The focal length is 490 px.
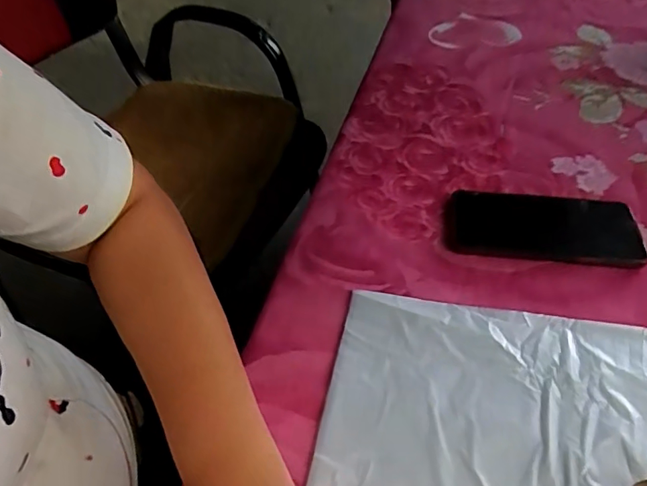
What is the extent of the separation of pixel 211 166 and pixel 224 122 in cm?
8.9

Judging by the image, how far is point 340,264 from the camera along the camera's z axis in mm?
426

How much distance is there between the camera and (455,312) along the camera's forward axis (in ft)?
1.253

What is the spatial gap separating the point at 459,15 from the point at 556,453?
59.4 centimetres

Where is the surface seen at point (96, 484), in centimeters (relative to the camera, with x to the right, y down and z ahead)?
(-14.5, 15.5, 32.2)

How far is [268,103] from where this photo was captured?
85.3 centimetres

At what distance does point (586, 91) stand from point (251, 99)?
1.746 ft

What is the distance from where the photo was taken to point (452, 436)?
0.323 metres

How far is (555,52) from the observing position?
602mm

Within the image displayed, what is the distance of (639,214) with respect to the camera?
0.433 m

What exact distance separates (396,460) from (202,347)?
0.143 m

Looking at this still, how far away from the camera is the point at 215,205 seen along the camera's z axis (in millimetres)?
885

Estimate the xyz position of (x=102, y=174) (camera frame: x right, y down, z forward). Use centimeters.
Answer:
(-13.0, -4.0, 29.7)

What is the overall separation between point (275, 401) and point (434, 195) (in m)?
0.249

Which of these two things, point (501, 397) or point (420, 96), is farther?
point (420, 96)

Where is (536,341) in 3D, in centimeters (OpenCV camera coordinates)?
(16.0, 7.4, 36.0)

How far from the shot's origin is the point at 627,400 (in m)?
0.325

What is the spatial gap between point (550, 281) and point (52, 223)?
361mm

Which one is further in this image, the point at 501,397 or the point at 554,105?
the point at 554,105

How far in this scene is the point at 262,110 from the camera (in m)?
0.845

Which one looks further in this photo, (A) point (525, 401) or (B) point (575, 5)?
(B) point (575, 5)

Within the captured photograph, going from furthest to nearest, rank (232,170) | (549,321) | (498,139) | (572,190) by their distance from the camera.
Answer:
(232,170), (498,139), (572,190), (549,321)

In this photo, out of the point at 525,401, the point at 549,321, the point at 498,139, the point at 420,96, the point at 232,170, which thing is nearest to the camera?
the point at 525,401
